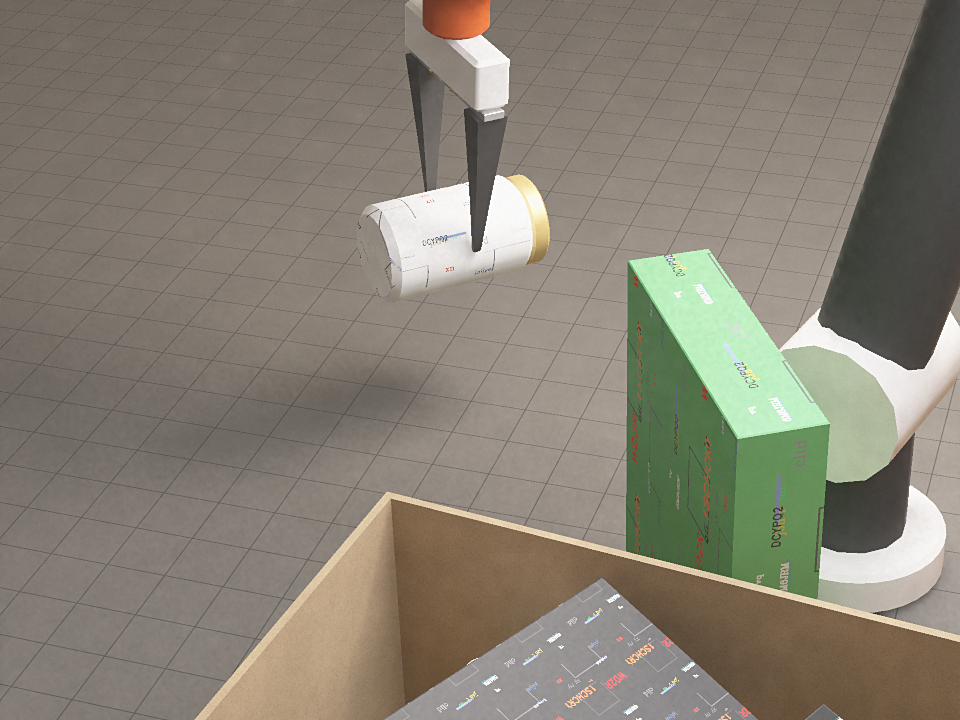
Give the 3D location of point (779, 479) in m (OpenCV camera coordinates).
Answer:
(0.170, 0.068, 1.146)

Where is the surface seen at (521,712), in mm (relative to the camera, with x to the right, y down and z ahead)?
(21, 180, 1033)

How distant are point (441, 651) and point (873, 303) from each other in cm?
36.6

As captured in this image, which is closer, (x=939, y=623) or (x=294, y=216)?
(x=939, y=623)

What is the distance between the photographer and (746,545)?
116.6 centimetres

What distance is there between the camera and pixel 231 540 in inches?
60.89

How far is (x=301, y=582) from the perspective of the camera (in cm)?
150.0

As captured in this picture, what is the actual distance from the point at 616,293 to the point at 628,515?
1.562 feet

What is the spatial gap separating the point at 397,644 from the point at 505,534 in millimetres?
129

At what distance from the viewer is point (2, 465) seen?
164.3 cm

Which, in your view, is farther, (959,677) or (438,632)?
(438,632)

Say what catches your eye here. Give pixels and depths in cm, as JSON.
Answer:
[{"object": "jar", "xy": [441, 242], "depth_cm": 153.0}]

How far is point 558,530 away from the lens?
154.4 centimetres

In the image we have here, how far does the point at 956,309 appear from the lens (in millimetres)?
1801

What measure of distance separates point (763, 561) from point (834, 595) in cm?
28.0

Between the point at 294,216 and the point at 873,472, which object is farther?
the point at 294,216

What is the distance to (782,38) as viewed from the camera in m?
2.32

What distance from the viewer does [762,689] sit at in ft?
3.81
